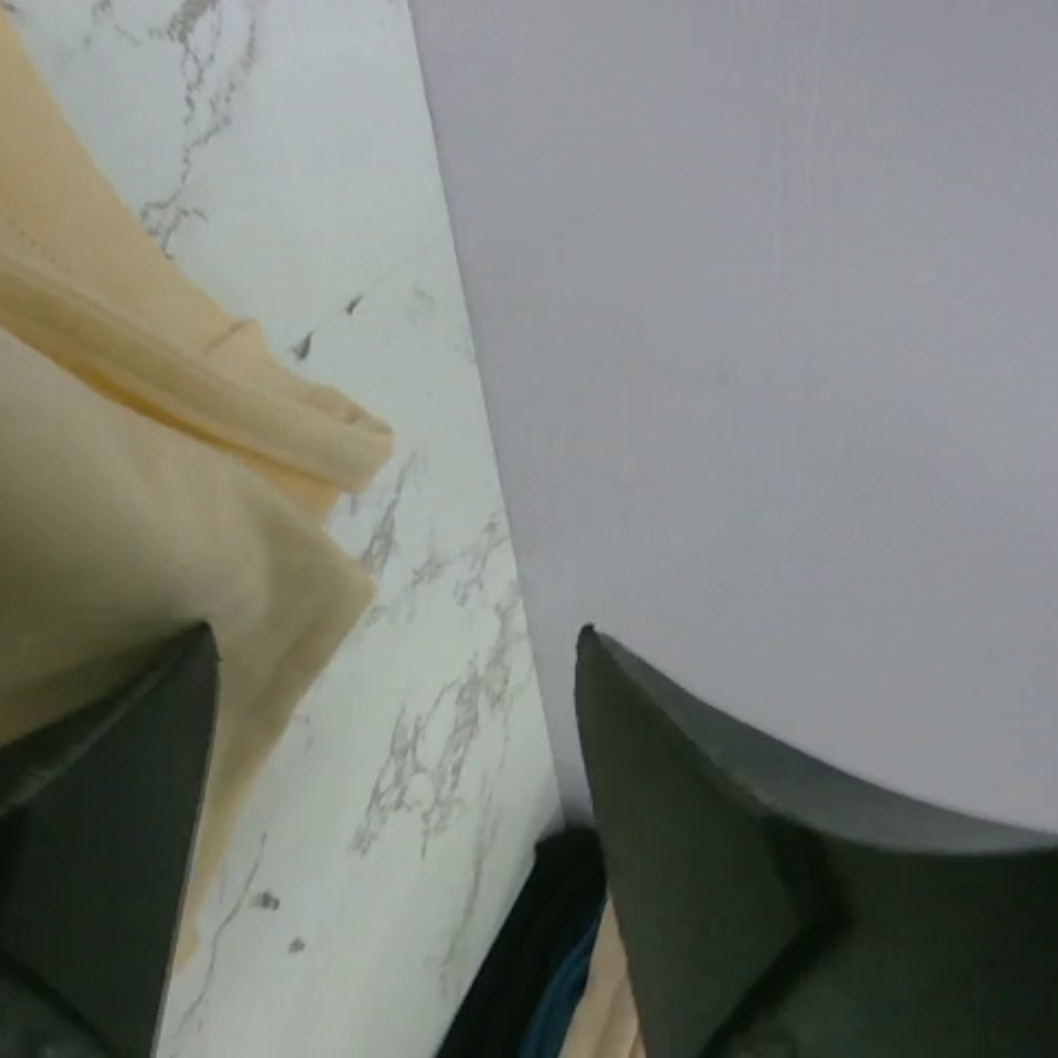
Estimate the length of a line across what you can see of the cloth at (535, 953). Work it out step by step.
Actual size ~ 2.8 cm
Opposite edges: (498, 935), (558, 964)
Apparent size = sqrt((558 - 498)**2 + (964 - 935)**2) = 67 px
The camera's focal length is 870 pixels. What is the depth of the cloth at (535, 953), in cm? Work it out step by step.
Distance = focal length * actual size / apparent size = 870 * 2.8 / 67 = 36.4 cm
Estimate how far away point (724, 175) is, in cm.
23.5
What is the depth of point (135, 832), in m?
0.10
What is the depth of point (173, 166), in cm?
18.3
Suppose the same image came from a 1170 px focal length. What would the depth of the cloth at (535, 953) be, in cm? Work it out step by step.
Distance = focal length * actual size / apparent size = 1170 * 2.8 / 67 = 48.9 cm
